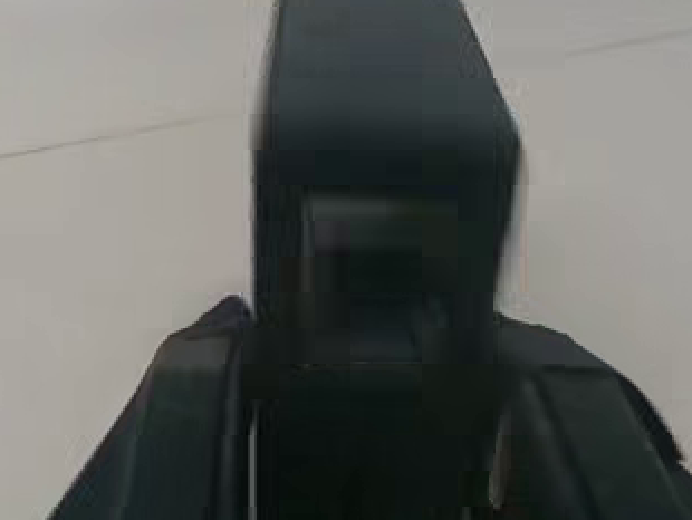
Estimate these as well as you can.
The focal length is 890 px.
Camera distance of the small black box at pixel (x=373, y=201), in metres?
Answer: 0.075 meters
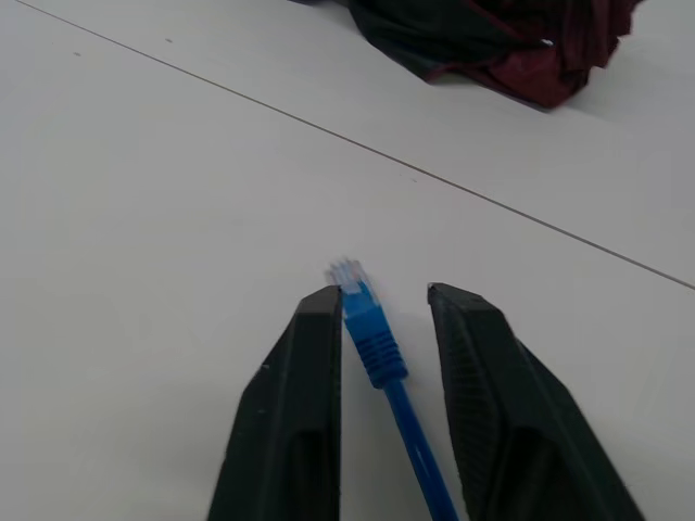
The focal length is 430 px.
Camera distance of the point at (x=506, y=96), in metres?
Answer: 0.246 meters
